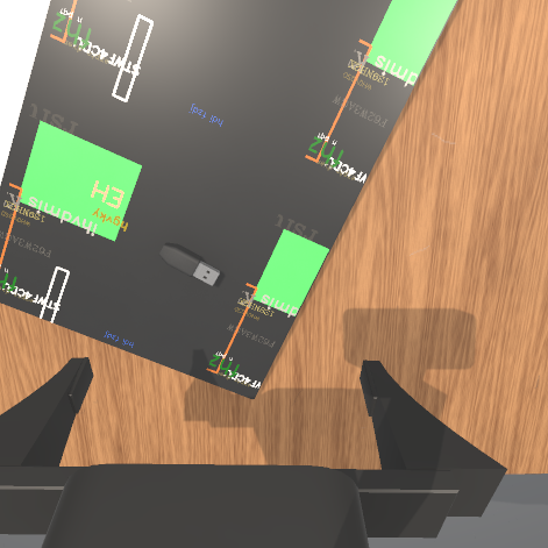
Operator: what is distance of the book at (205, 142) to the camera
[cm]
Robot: 22.5 cm.
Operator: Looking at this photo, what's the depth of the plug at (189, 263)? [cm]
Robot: 23.2 cm.
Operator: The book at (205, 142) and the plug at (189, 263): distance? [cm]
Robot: 6.1 cm.
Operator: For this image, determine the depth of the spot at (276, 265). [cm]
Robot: 24.5 cm.
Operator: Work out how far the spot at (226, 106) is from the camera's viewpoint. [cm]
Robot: 22.0 cm.
